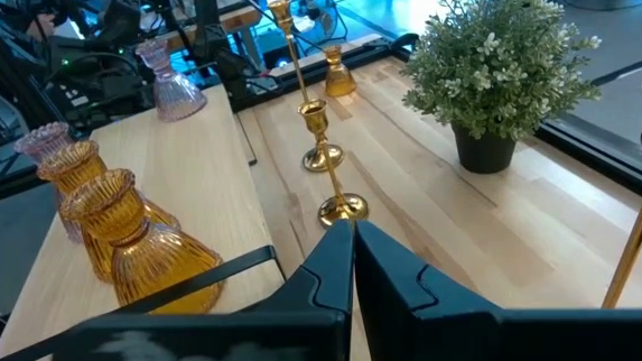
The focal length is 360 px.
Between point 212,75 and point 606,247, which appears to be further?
point 212,75

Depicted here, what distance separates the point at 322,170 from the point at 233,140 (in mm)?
202

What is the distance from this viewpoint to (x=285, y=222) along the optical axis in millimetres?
493

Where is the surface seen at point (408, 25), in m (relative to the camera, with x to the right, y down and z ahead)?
(0.817, -1.448, 3.364)

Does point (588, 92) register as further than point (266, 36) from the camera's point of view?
No

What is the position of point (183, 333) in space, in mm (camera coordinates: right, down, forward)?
(-13, 14, 34)

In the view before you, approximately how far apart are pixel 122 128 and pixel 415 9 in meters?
3.770

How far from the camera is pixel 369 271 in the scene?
0.085 metres

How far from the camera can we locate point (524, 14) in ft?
1.131

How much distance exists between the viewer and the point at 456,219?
0.426m

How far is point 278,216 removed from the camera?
506 mm

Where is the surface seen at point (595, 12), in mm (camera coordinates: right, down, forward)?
(1997, -1217, 2585)

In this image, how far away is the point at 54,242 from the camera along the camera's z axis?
321 mm

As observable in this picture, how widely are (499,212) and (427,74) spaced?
0.178 metres

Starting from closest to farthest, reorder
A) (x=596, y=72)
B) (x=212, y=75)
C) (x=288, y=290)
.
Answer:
(x=288, y=290), (x=212, y=75), (x=596, y=72)

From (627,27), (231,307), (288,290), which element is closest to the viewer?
(288,290)

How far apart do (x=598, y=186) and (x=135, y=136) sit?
562 millimetres

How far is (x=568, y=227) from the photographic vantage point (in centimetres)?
37.9

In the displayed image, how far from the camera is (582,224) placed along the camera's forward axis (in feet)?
1.237

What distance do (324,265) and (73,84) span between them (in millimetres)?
736

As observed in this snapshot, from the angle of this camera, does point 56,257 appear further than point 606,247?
No

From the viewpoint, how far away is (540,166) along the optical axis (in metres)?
0.455

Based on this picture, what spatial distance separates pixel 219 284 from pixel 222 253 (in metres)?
0.033
